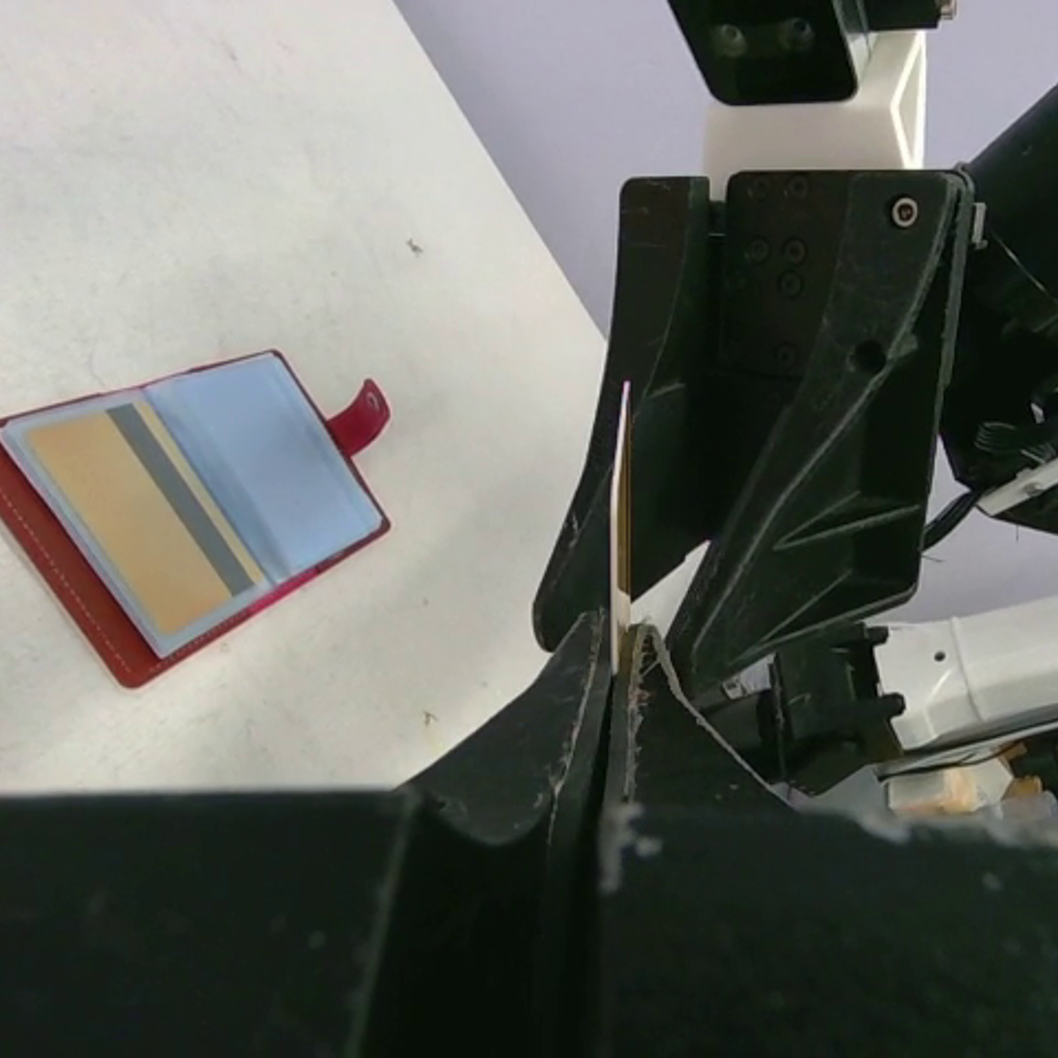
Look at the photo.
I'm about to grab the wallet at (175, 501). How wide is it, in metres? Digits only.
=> 0.101
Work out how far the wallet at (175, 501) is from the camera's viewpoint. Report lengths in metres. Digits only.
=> 0.337
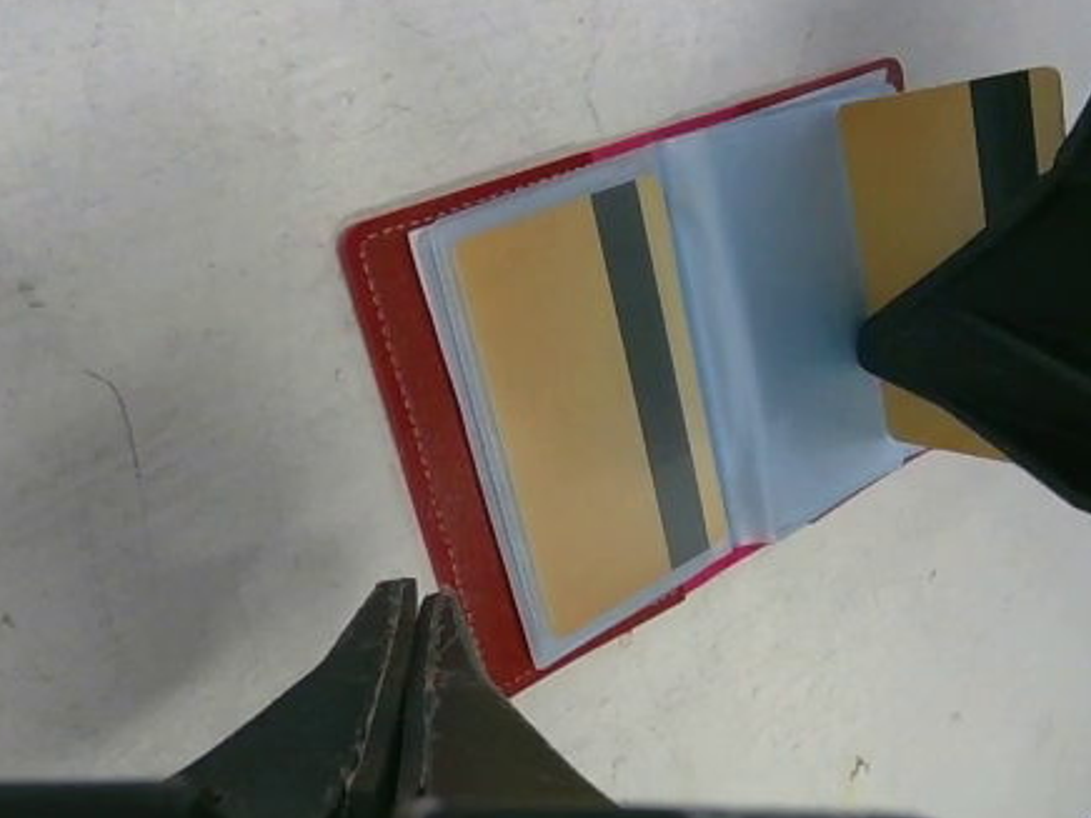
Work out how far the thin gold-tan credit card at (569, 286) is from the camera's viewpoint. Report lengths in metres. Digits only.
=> 0.198
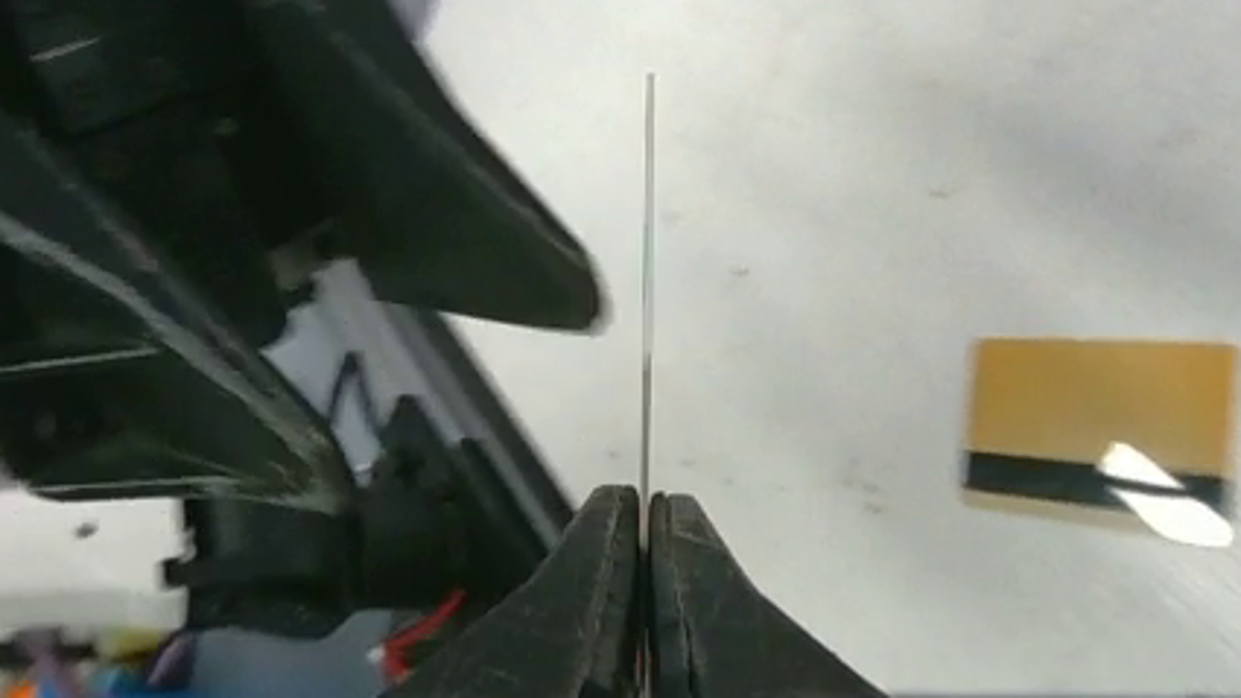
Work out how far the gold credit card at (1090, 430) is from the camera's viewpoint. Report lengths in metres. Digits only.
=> 0.333
